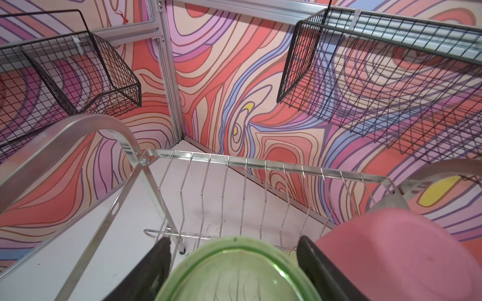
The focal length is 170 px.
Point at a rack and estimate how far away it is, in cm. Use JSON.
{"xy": [382, 74], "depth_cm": 29.6}
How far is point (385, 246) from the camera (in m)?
0.100
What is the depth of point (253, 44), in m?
0.393
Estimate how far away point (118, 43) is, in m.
0.414
